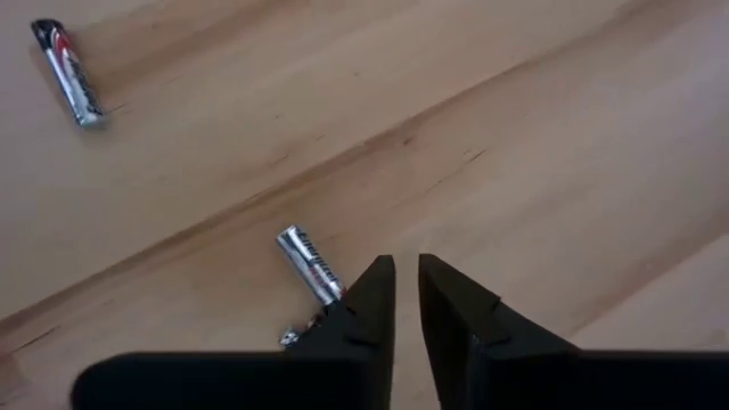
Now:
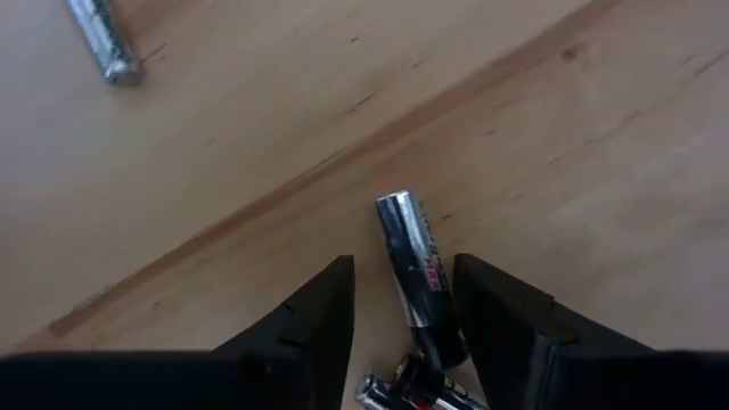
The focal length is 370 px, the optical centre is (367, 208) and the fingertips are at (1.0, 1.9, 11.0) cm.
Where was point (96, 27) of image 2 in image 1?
[74, 87]
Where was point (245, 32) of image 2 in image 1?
[196, 103]
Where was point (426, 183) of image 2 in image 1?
[315, 218]
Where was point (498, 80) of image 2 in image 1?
[365, 154]
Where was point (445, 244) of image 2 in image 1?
[330, 255]
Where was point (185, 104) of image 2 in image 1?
[143, 148]
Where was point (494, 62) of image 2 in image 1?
[365, 142]
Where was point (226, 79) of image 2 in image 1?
[178, 134]
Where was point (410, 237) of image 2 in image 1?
[302, 253]
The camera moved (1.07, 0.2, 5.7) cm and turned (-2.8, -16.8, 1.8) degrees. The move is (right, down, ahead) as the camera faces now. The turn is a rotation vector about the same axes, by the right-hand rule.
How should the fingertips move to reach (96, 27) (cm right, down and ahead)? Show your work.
Same point in image 1: (74, 87)
Lens distortion: small
With the camera's turn undone = (74, 87) rotated by (2.8, 16.8, -1.8) degrees = (215, 94)
Disparity in x = 215 - 96 = 119 px
Pixels from centre = 215 - 367 = -152 px
Depth = (focal length * move right - pixels from centre * move ahead) / disparity = (370 * 1.07 - (-152) * 5.7) / 119 = (395.9 - (-866.4)) / 119 = 1262.3 / 119 = 10.6 cm
Right of the camera = (x - centre x) * depth / focal length = (96 - 367) * 10.6 / 370 = -7.8 cm
Down from the camera = (y - centre y) * depth / focal length = (27 - 208) * 10.6 / 370 = -5.2 cm
Offset = (right, down, depth) - fingertips = (-7.8, -5.2, 10.6) - (1.0, 1.9, 11.0) = (-8.8, -7.1, -0.4) cm
Is that point where the fingertips would close? no
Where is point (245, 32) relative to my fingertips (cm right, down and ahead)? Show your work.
Same point in image 1: (196, 103)
Lens distortion: small
With the camera's turn undone = (196, 103) rotated by (2.8, 16.8, -1.8) degrees = (310, 96)
Disparity in x = 310 - 245 = 65 px
Pixels from centre = 310 - 367 = -57 px
Depth = (focal length * move right - pixels from centre * move ahead) / disparity = (370 * 1.07 - (-57) * 5.7) / 65 = (395.9 - (-324.9)) / 65 = 720.8 / 65 = 11.1 cm
Right of the camera = (x - centre x) * depth / focal length = (245 - 367) * 11.1 / 370 = -3.7 cm
Down from the camera = (y - centre y) * depth / focal length = (32 - 208) * 11.1 / 370 = -5.3 cm
Offset = (right, down, depth) - fingertips = (-3.7, -5.3, 11.1) - (1.0, 1.9, 11.0) = (-4.7, -7.2, 0.1) cm
Is that point where the fingertips would close? no
